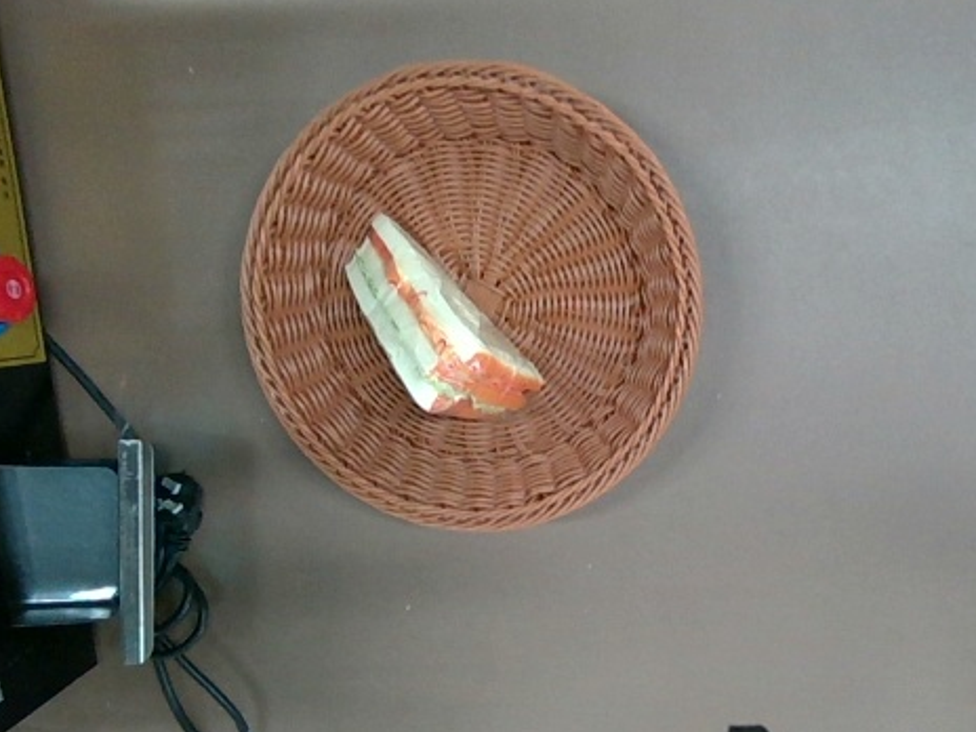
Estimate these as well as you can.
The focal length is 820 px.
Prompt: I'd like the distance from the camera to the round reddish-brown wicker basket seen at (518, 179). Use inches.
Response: The round reddish-brown wicker basket seen at (518, 179) sits about 21.3 in away.

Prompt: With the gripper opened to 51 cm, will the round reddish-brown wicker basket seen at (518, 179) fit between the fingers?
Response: Yes

